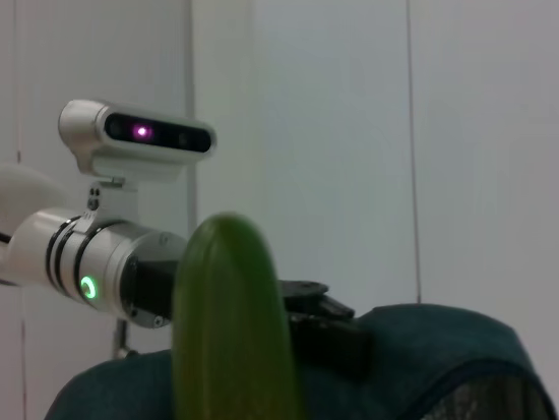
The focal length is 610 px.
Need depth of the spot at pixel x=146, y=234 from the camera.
0.364 metres.
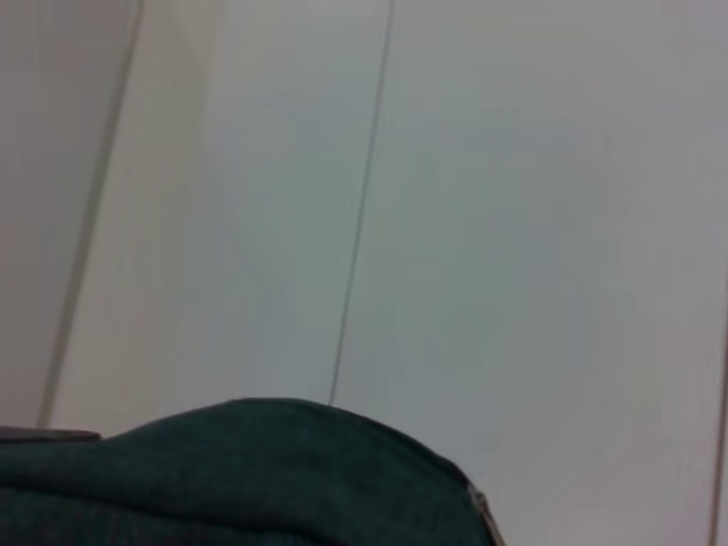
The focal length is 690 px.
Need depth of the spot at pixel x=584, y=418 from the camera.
0.499 metres.
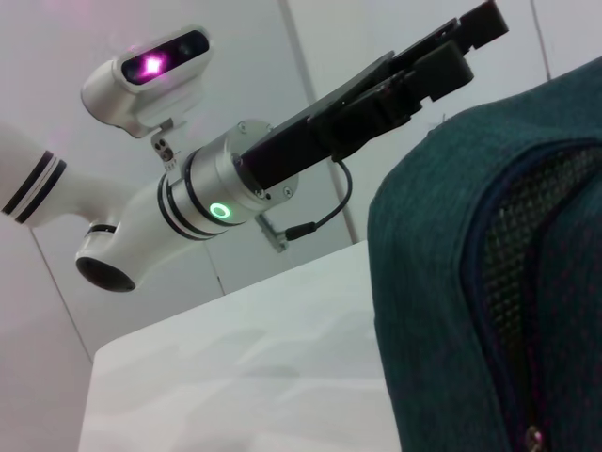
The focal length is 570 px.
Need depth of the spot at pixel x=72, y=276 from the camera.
1.330 metres.
